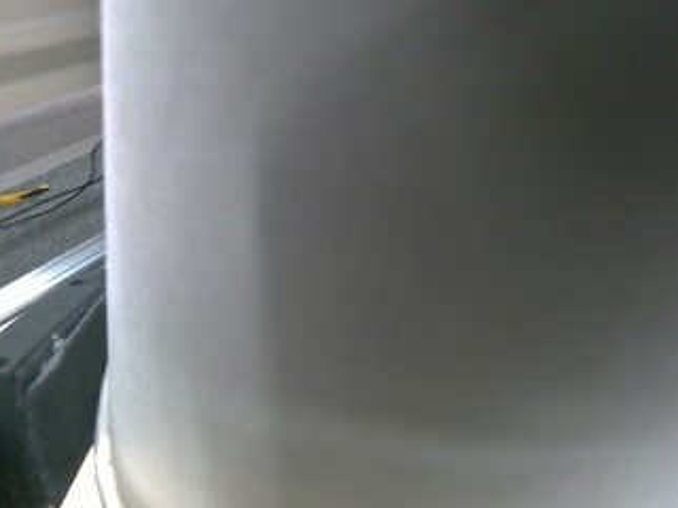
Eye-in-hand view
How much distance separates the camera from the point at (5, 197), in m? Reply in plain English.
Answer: The point at (5, 197) sits 1.293 m from the camera.
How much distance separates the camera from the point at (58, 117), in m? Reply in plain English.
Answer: The point at (58, 117) sits 1.654 m from the camera.
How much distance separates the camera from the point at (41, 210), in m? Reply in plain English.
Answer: The point at (41, 210) sits 1.308 m from the camera.
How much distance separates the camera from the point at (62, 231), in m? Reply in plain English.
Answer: The point at (62, 231) sits 1.273 m from the camera.
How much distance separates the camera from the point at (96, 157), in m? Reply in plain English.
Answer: The point at (96, 157) sits 1.552 m from the camera.
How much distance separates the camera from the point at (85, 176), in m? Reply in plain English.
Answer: The point at (85, 176) sits 1.465 m from the camera.
